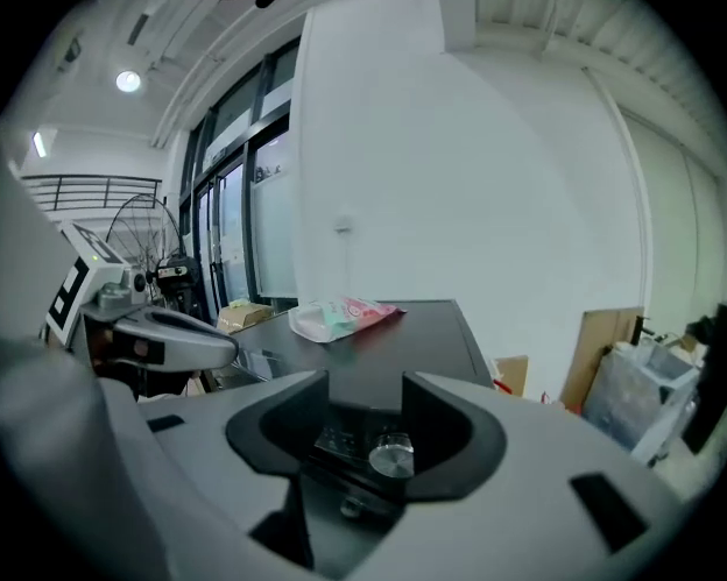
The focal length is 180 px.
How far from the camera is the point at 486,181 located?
0.643 m

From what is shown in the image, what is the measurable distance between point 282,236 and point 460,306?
61.08 inches

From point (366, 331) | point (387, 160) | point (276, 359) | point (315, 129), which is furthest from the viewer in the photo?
point (315, 129)

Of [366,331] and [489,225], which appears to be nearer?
[366,331]

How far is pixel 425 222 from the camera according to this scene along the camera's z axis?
79.2 centimetres

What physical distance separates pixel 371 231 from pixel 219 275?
7.469 ft

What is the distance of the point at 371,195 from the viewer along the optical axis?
0.866m

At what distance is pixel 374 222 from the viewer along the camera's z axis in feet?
2.916

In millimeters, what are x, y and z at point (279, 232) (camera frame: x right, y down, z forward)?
(-807, -556, 1532)

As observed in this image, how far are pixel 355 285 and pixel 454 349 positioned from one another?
2.530ft

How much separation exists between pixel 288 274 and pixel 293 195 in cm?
75.5

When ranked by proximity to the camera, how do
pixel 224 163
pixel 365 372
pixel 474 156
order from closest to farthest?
pixel 365 372 < pixel 474 156 < pixel 224 163

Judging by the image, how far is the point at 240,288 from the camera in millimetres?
1863

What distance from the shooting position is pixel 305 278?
3.596ft

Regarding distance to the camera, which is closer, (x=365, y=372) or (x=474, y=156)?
(x=365, y=372)

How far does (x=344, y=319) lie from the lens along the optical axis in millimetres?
335

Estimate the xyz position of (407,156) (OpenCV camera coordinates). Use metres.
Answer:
(0.224, -0.687, 0.754)

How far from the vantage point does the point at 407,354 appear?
26.9 centimetres

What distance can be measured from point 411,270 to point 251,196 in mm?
1914

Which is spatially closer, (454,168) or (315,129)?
(454,168)

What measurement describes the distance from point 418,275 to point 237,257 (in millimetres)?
2069

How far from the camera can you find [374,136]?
78.7cm

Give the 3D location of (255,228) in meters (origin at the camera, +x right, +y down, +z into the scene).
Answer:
(-1.164, -0.665, 1.660)
